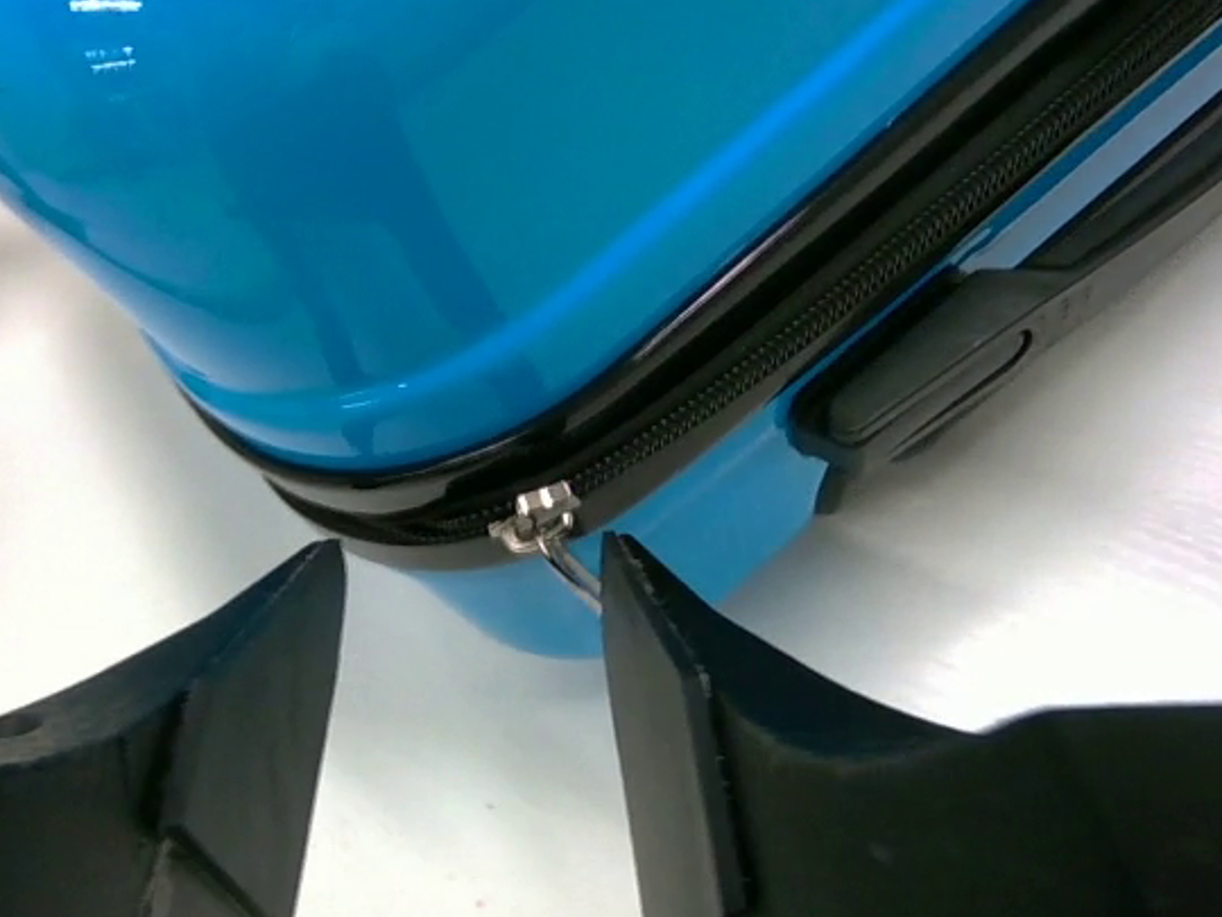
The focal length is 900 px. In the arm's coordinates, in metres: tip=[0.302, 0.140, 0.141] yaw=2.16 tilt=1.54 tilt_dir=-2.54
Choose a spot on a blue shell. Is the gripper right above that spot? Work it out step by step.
Blue shell: pixel (521, 146)
Spot straight below the gripper: (657, 781)
Offset right in the picture ≈ 0.029 m (measured parallel to the ground, though from here the point appears left of the landing spot)
Offset up in the picture ≈ 0.027 m
Picture right, in the arm's axes = (cos(yaw), sin(yaw)) = (cos(2.16), sin(2.16)) = (-0.556, 0.831)
Picture up, in the arm's axes = (-sin(yaw), cos(yaw)) = (-0.831, -0.556)
Move = offset right × picture right + offset up × picture up = 0.029 × (-0.556, 0.831) + 0.027 × (-0.831, -0.556) = (-0.039, 0.009) m
Target = tip + move = (0.302, 0.140) + (-0.039, 0.009) = (0.263, 0.149) m
Length of the move = √((-0.039)² + 0.009²) = 0.040 m
Lined up (within 0.02 m)? 0.040 ≥ 0.02, so no
